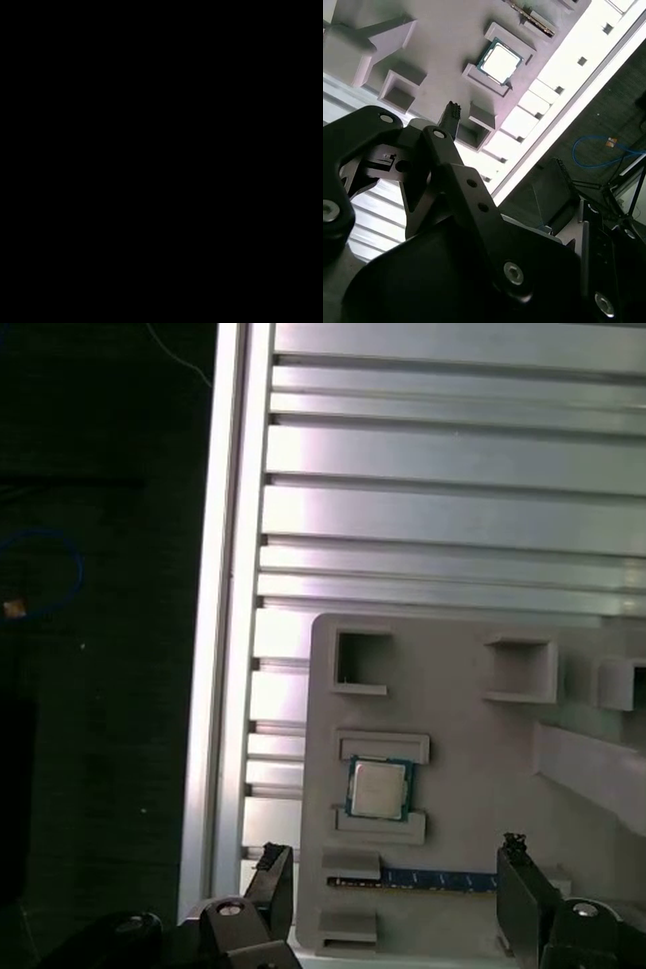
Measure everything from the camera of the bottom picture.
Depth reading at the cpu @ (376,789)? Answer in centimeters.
31.4cm
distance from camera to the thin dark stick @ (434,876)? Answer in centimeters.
31.4cm
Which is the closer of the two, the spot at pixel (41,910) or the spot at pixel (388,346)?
the spot at pixel (388,346)
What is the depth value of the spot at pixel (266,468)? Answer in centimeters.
35.0cm
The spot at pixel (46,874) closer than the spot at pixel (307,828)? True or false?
false
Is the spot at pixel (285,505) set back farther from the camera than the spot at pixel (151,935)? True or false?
true
